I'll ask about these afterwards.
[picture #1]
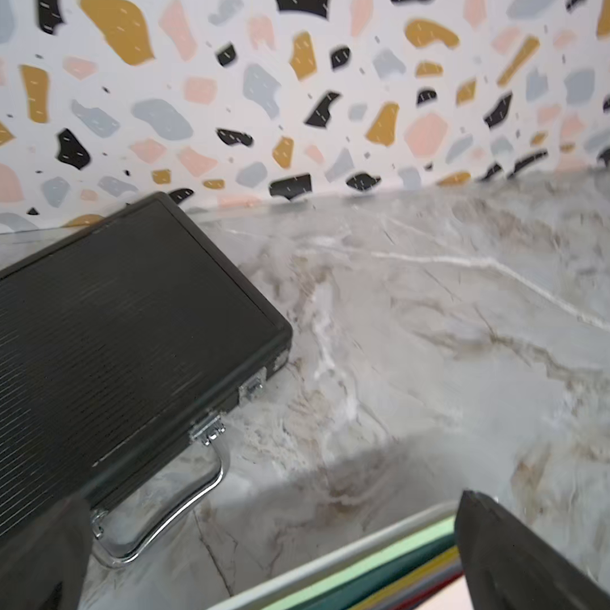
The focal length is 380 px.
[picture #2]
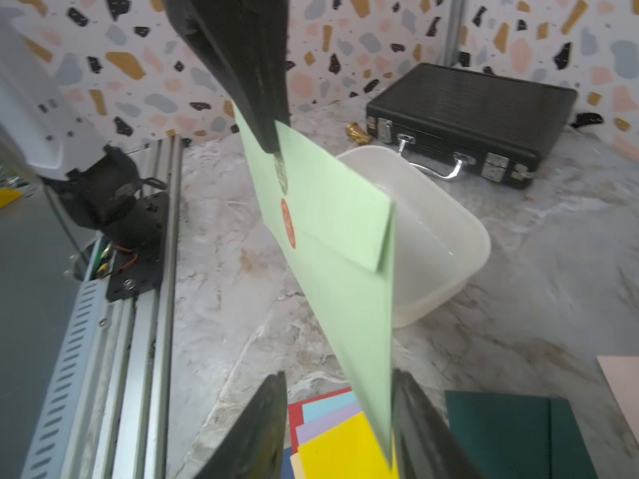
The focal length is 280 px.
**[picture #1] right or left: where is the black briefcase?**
left

